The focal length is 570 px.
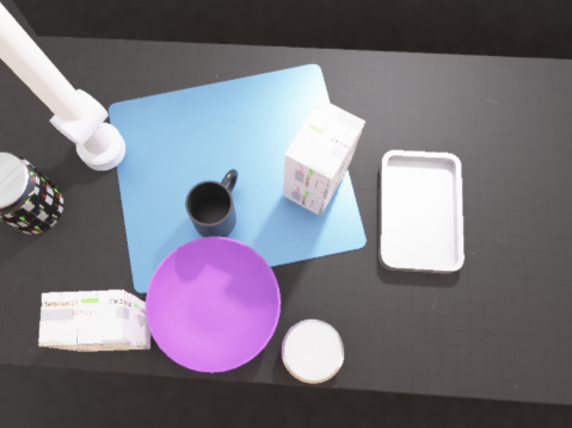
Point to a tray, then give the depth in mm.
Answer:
(420,212), 875 mm

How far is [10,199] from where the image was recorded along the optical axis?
2.404 ft

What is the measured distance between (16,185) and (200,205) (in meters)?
0.26

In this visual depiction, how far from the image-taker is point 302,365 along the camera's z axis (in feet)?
2.56

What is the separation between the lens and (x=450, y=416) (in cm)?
149.4

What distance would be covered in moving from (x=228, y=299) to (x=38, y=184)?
311 millimetres

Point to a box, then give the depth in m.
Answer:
(93, 321), 0.664 m

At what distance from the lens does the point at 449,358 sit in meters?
0.82

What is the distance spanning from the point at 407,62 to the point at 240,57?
274mm

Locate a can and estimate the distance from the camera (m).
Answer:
[312,351], 0.785 m

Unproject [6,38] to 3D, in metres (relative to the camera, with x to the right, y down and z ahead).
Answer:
(-0.305, -0.191, 0.608)

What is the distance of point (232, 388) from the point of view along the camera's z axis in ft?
4.92

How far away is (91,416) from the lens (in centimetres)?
147.0

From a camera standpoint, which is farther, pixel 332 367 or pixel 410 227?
pixel 410 227

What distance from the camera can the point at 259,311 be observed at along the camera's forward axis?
0.82 metres

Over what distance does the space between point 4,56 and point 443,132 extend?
0.64m

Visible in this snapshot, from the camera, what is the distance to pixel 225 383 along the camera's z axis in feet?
4.92

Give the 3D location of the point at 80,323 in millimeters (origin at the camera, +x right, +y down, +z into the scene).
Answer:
(-241, 129, 663)

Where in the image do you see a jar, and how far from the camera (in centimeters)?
(14, 192), 73.5 centimeters

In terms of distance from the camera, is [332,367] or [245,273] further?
[245,273]
